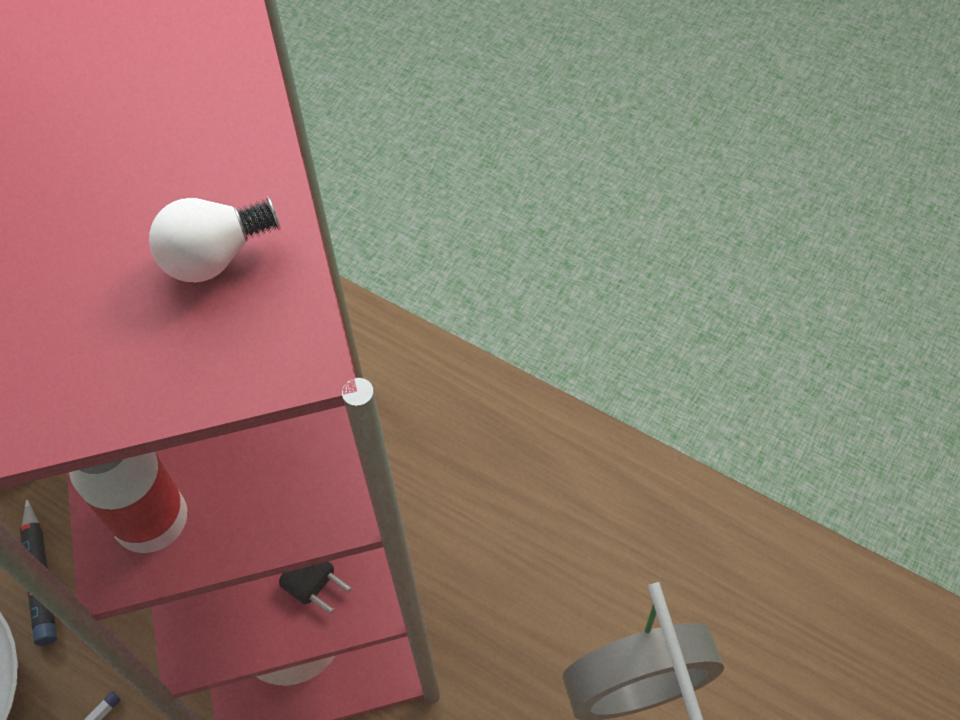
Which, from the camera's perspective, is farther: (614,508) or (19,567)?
(614,508)

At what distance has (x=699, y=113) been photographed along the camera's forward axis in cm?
216.4

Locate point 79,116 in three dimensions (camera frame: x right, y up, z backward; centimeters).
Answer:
(-20.4, 12.4, -56.9)

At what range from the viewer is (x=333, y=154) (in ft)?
7.00

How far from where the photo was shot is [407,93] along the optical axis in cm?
221.2

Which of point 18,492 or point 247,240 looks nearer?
point 247,240

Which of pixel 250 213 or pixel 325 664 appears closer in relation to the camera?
pixel 250 213

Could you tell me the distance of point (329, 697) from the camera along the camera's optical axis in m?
0.91

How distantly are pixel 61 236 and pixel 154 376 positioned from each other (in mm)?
96

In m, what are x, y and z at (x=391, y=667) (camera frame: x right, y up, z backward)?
(-0.073, -0.255, -0.925)

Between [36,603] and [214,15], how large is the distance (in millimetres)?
575

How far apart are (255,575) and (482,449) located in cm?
43.7

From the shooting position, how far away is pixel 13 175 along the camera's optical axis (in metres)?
0.55

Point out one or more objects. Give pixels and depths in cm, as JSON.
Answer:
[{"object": "bulb", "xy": [205, 235], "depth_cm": 48.7}, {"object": "plug", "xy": [311, 583], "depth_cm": 76.9}]

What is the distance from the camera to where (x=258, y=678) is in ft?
3.03

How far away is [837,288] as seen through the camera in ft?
6.39

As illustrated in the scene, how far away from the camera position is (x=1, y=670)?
924 mm

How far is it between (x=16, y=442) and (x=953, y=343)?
1.73 m
